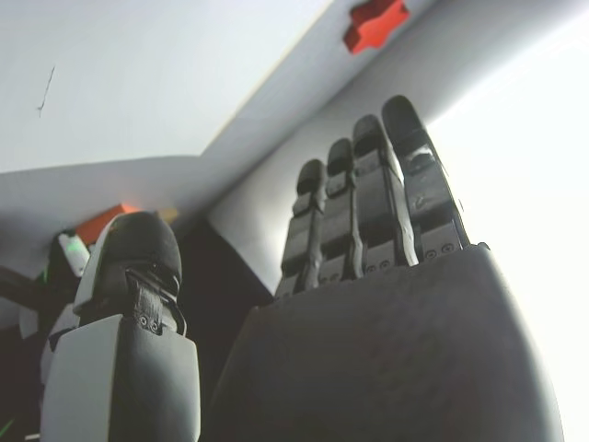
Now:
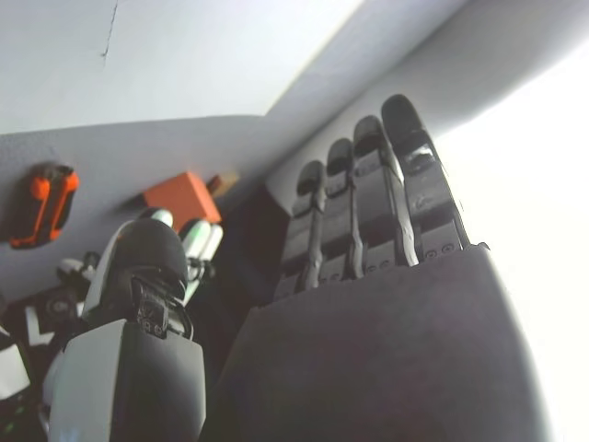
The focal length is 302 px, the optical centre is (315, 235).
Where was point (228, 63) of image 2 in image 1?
[162, 112]
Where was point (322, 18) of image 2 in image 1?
[246, 75]
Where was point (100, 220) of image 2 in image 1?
[27, 264]
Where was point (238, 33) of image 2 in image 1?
[170, 87]
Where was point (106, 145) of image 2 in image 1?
[37, 188]
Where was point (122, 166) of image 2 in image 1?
[54, 207]
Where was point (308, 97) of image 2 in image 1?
[242, 137]
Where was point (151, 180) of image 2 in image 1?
[84, 220]
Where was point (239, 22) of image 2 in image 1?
[170, 79]
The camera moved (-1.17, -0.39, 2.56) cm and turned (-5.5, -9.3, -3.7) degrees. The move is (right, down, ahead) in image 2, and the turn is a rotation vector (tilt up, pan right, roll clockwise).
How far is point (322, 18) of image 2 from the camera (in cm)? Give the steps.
Match in image 1: (246, 75)
Lens distortion: small
Corrected for the turn = (246, 75) rotated by (5.5, 9.3, 3.7) degrees = (305, 37)
Shift in y = 37 − 18 = 19 px
Pixels from centre = 37 − 235 = -198 px
Depth = (focal length × move down − pixels from centre × move ahead) ÷ shift = (302 × (-0.39) − (-198) × 2.56) ÷ 19 = (-117.78 − (-506.88)) ÷ 19 = 389.1 ÷ 19 = 20.5 cm
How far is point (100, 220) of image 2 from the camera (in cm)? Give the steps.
Match in image 1: (27, 264)
Lens distortion: small
Corrected for the turn = (27, 264) rotated by (5.5, 9.3, 3.7) degrees = (109, 218)
Shift in x = 109 − 100 = 9 px, too small to triangulate
Depth by eye ≈ 37.4 cm
